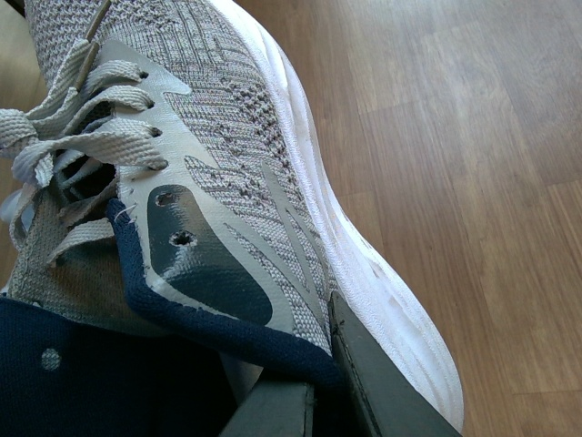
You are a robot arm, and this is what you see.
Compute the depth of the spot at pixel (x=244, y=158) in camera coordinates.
It's about 9.8 cm away.
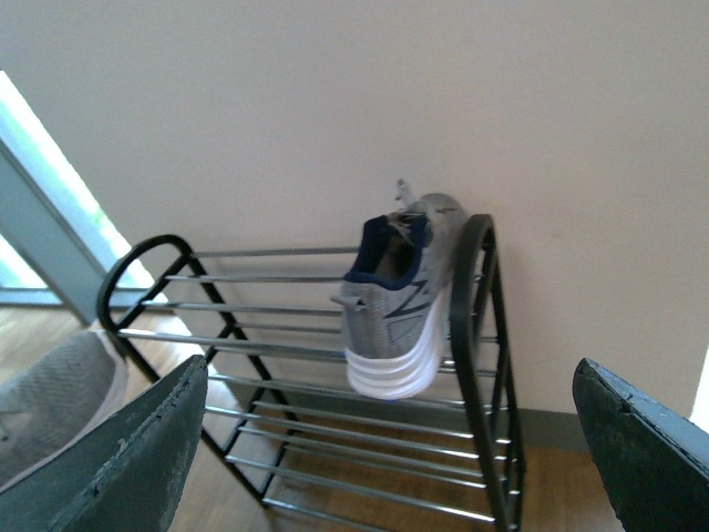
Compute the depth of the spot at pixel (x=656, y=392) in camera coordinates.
It's about 63.1 cm away.
